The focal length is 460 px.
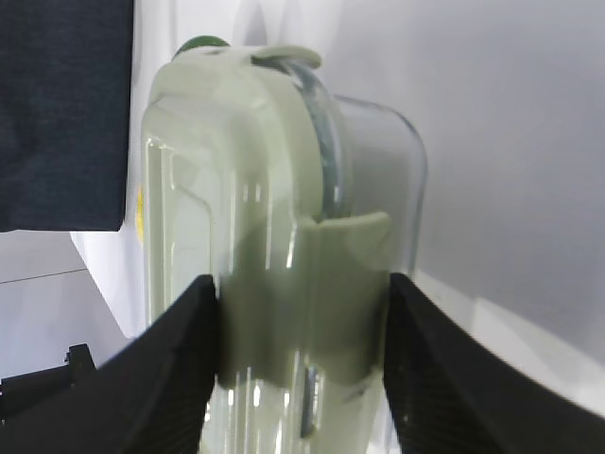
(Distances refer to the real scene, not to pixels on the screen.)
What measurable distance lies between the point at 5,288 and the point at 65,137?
1.030 meters

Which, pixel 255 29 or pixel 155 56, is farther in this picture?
pixel 155 56

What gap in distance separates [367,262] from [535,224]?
0.132ft

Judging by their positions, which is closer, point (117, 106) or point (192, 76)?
point (192, 76)

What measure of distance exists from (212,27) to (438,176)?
0.494 feet

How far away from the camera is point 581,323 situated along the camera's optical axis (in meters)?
0.098

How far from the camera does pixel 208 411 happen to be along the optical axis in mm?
116

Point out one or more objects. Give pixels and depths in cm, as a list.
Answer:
- lunch box (274, 189): 8.9 cm

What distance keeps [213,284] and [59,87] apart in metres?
0.317

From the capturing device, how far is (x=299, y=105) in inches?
3.61

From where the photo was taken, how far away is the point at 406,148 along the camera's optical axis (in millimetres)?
130

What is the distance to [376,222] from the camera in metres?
0.093

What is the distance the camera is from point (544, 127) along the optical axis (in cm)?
9.9

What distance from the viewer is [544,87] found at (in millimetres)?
98

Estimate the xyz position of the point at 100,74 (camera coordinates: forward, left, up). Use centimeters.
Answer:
(36.4, 15.9, 10.6)

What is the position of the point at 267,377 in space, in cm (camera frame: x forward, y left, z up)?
(9.9, 0.8, -3.6)

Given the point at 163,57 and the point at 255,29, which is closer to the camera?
the point at 255,29

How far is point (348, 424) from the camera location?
10.4 centimetres
